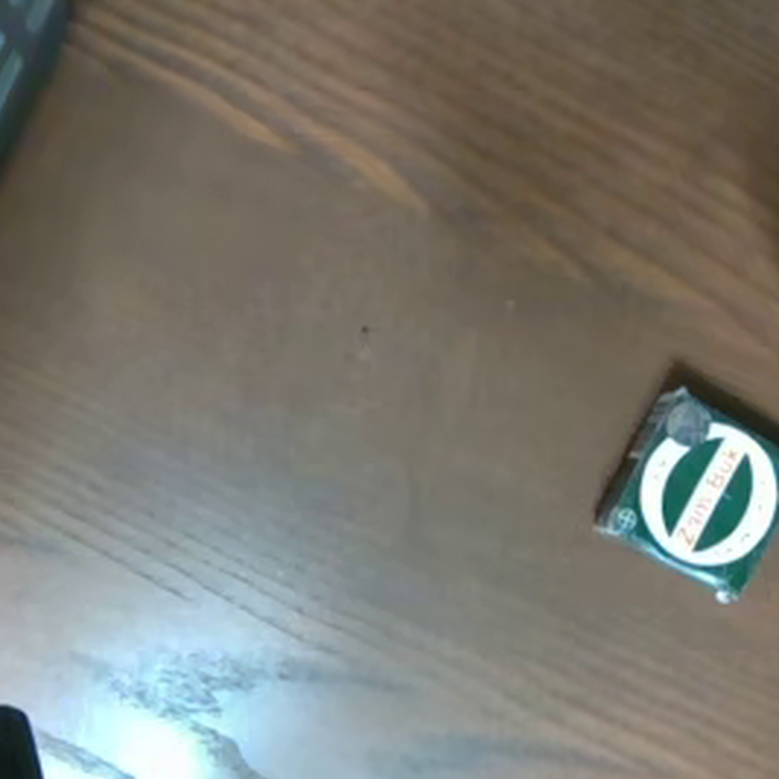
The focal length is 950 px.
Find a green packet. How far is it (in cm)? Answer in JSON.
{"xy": [704, 485], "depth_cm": 37.7}
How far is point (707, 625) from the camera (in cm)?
40.2
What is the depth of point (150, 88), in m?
0.377
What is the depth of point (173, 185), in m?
0.378
